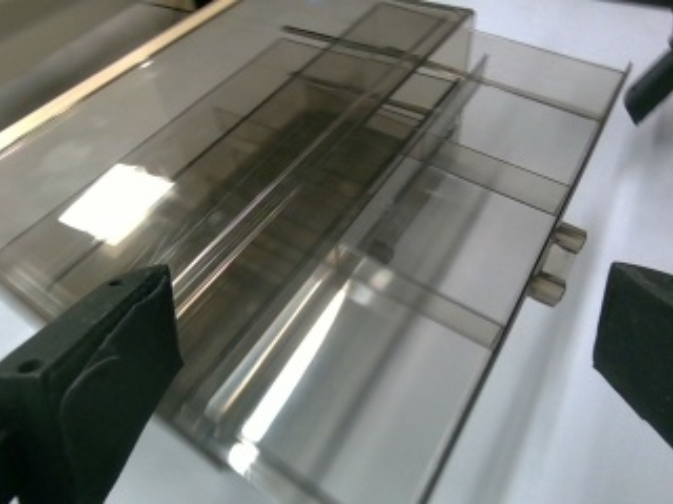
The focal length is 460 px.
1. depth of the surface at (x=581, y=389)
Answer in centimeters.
21.2
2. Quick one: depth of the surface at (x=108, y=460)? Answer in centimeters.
7.0
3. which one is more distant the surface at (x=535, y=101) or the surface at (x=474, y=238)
surface at (x=535, y=101)
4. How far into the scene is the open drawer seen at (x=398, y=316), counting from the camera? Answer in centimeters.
24.2
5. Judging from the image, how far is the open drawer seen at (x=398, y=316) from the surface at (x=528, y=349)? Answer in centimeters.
6.6
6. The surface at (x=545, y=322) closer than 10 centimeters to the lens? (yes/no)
No
